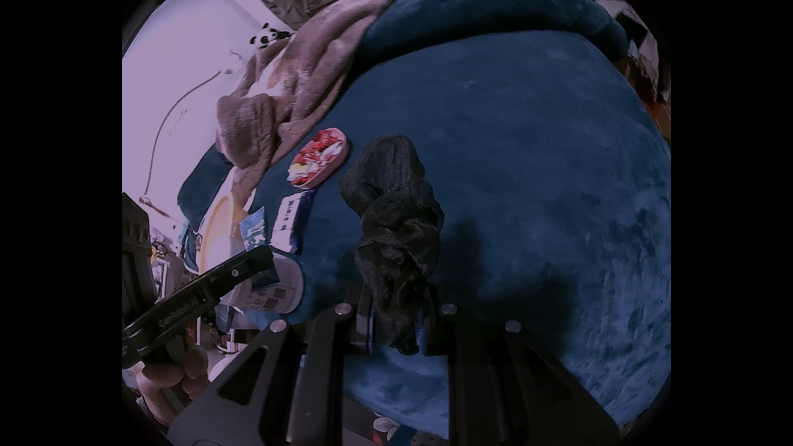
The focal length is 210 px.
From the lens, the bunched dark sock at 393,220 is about 9.7 cm away.
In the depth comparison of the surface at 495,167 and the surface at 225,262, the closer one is the surface at 225,262.
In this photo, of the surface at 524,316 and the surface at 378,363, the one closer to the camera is the surface at 524,316.
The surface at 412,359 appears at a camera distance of 19.3 cm.
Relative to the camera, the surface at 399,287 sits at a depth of 8.0 cm.
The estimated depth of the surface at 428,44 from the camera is 43.5 cm.
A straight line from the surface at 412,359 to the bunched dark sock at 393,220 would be 18.2 cm long.
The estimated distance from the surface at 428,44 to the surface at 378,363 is 70.7 cm.
